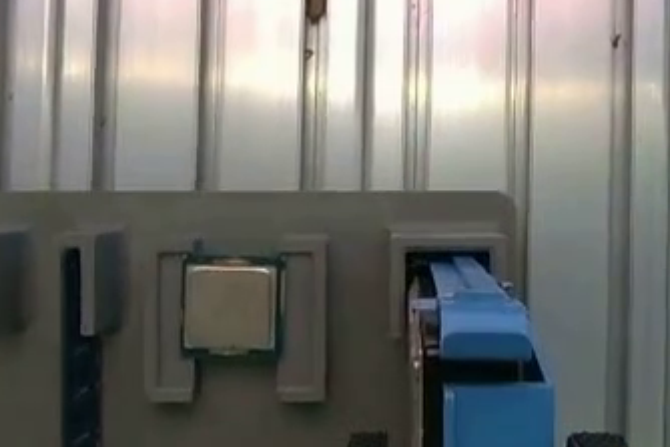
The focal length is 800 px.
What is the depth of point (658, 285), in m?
0.309
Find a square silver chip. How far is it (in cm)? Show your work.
Location: (229, 297)
Opposite edges: (185, 307), (277, 307)
Size in the image = 277 - 185 = 92 px
Physical size ≈ 3.3 cm
Distance = focal length × physical size / size in the image = 800 × 3.3 / 92 = 28.7 cm
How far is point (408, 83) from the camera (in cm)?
31.0
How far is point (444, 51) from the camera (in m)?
0.309
